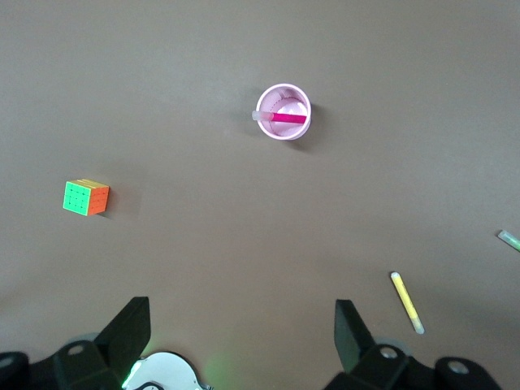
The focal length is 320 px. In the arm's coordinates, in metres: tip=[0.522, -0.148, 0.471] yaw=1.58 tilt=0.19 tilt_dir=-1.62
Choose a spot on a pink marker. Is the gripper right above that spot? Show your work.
Pink marker: pixel (258, 115)
Spot straight below the gripper: (302, 210)
Gap right in the picture ≈ -0.062 m
Gap up in the picture ≈ 0.170 m
Picture right, in the arm's axes = (cos(yaw), sin(yaw)) = (cos(1.58), sin(1.58)) = (-0.009, 1.000)
Picture up, in the arm's axes = (-sin(yaw), cos(yaw)) = (-1.000, -0.009)
Move = gap right × picture right + gap up × picture up = -0.062 × (-0.009, 1.000) + 0.170 × (-1.000, -0.009) = (-0.169, -0.064) m
New position = tip + move = (0.522, -0.148) + (-0.169, -0.064) = (0.353, -0.212) m
Distance to move = √((-0.169)² + (-0.064)²) = 0.181 m
Lined up (within 0.02 m)? 0.181 ≥ 0.02, so no
